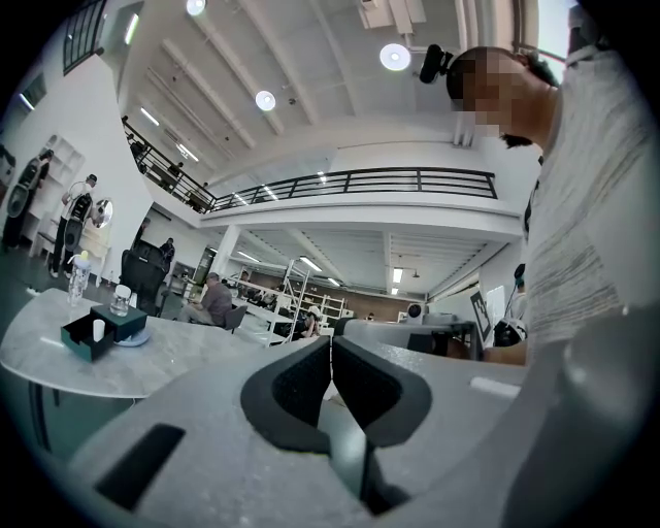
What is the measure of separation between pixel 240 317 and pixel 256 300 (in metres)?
5.693

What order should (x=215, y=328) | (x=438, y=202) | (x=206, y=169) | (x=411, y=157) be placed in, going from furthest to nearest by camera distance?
(x=206, y=169), (x=411, y=157), (x=438, y=202), (x=215, y=328)

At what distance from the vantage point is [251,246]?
17.137 ft

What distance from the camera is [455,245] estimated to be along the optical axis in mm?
2620

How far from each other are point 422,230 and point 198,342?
8.757 ft

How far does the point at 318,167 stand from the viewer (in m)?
5.499

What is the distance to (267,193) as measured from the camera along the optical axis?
13.111ft

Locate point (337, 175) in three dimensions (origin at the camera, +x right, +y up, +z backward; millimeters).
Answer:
(151, 1832, -3120)

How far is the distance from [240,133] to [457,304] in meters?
7.554

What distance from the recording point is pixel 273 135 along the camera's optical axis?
15.963 ft

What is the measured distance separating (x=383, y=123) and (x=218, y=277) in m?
5.284

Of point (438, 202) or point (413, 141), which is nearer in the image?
point (438, 202)

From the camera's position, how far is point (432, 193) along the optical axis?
1983 millimetres

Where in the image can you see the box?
[102,331]

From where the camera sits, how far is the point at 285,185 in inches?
148.55

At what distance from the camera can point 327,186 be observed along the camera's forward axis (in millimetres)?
3214

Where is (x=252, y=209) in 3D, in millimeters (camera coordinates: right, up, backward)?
(-1793, 1157, -3244)

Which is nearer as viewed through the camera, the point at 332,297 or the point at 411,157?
the point at 411,157
